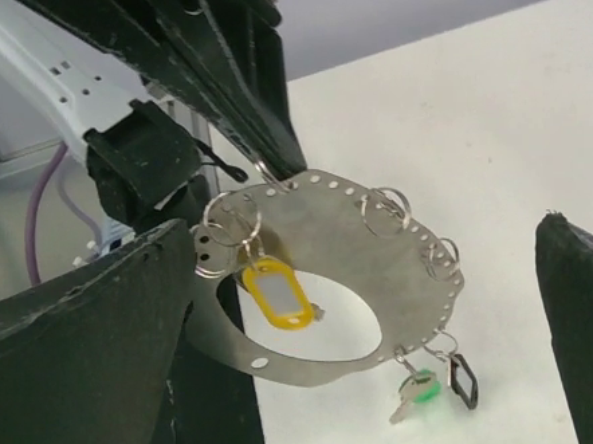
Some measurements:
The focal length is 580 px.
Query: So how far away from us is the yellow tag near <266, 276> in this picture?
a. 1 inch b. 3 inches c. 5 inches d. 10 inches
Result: d. 10 inches
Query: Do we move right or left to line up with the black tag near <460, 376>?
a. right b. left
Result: a. right
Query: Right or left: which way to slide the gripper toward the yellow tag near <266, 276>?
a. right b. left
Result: b. left
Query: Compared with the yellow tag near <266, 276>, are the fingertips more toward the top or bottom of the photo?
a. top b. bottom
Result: a. top
